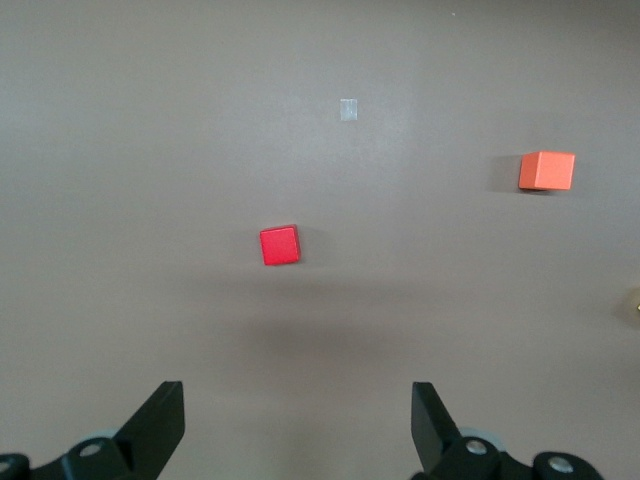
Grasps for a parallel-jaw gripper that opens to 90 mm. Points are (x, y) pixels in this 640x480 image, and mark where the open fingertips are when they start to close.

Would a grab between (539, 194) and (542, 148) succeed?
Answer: Yes

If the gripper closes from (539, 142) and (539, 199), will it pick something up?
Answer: Yes

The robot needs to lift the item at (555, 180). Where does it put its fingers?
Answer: [[535, 201], [551, 142]]

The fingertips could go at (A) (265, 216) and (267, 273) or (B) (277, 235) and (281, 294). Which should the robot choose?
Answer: A

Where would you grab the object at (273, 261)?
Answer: [[257, 246], [306, 240]]

